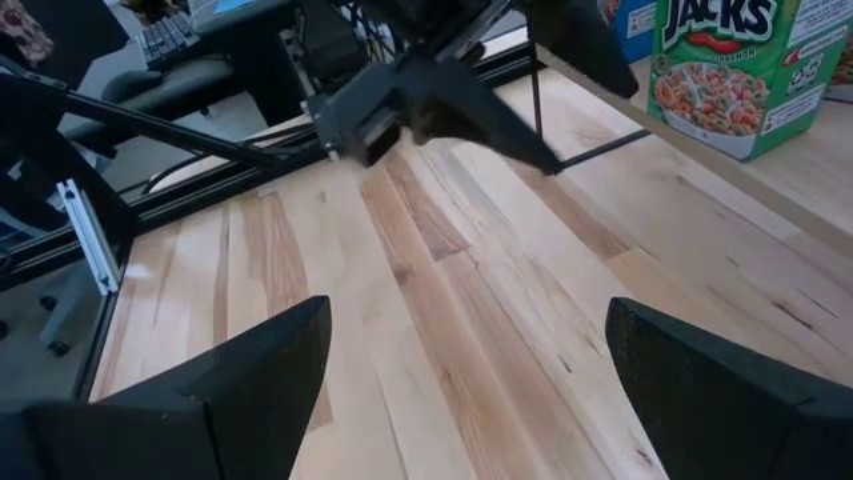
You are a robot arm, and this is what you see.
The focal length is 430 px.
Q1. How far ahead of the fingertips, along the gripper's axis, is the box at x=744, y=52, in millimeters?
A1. 122

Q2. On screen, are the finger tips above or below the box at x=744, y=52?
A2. below

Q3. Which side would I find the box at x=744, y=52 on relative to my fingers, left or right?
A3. right

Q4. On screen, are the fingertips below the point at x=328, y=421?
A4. no

